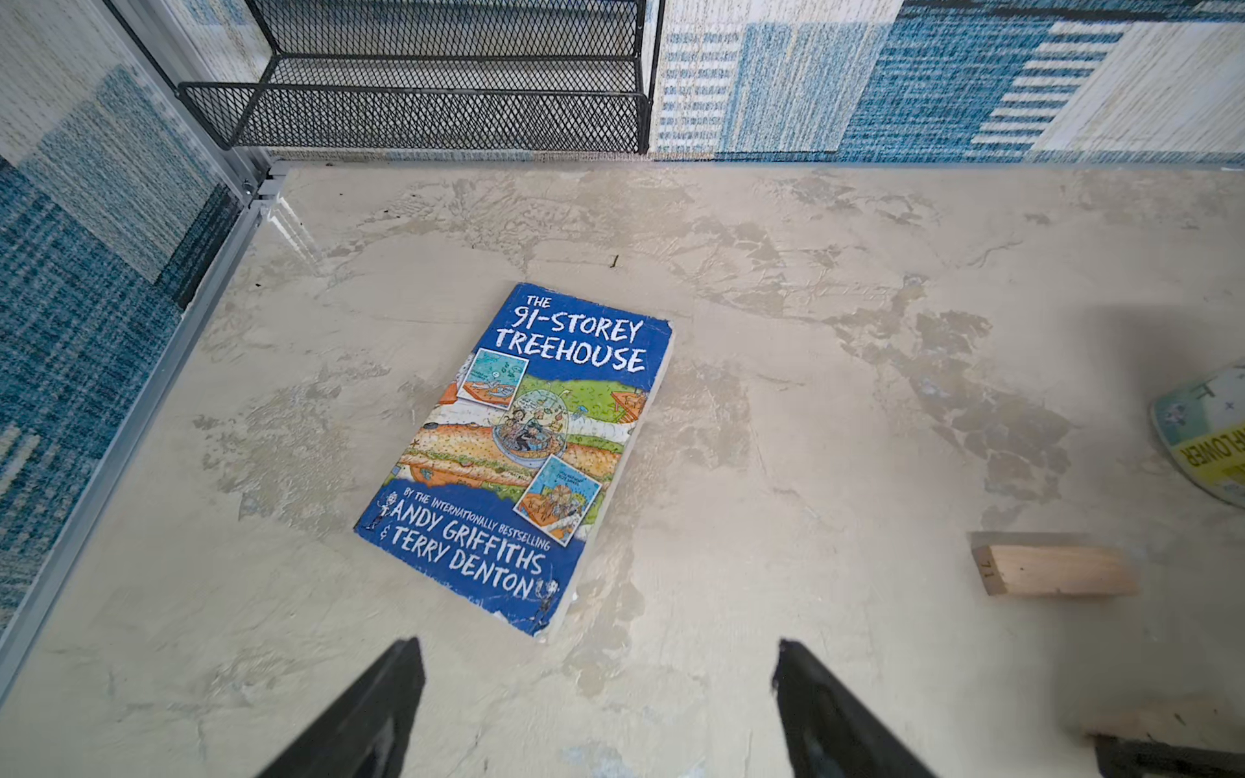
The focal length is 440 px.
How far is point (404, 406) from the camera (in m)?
0.316
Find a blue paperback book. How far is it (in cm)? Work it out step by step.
Position in the image: (486, 509)
Edges: (447, 587), (609, 308)
Size in the image = sqrt((609 - 447)^2 + (587 - 308)^2) = 323 px
Real size ≈ 19.4 cm
Distance from the camera = focal length * real size / size in the image = 440 * 19.4 / 323 = 26.4 cm
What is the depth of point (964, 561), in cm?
26.6
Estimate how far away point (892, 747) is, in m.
0.062
